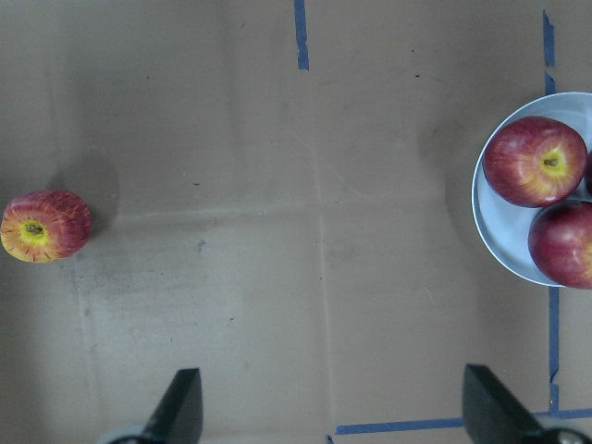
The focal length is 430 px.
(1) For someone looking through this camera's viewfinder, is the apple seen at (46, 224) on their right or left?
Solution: Left.
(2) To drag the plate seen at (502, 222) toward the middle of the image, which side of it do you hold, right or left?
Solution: Left.
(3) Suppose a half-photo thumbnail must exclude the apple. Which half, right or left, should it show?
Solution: Right.
